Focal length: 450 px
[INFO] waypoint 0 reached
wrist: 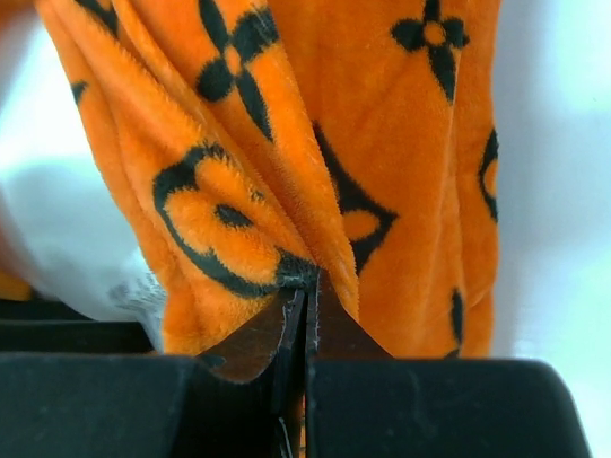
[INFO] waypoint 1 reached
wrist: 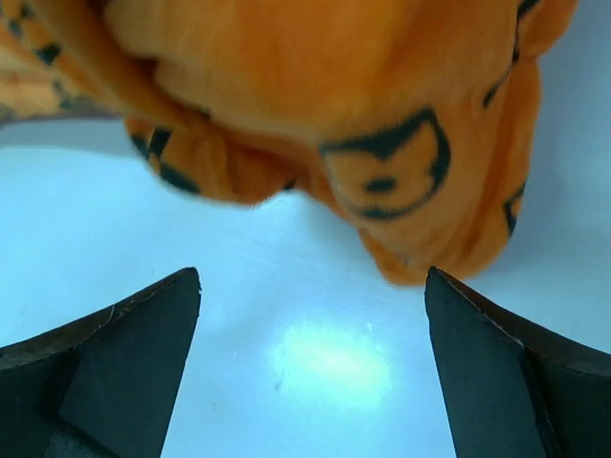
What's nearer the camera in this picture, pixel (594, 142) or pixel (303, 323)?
pixel (594, 142)
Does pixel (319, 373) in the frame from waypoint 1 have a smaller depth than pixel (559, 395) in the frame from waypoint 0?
Nope
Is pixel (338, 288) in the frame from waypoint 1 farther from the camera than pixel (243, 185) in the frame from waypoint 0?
Yep
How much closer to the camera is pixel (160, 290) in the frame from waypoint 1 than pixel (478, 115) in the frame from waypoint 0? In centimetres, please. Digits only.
10.5
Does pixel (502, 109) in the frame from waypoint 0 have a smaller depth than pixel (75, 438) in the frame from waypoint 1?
Nope
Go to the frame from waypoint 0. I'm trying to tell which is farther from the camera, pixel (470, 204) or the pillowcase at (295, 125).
pixel (470, 204)
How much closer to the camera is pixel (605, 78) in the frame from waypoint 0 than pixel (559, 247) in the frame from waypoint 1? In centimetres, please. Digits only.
4.2
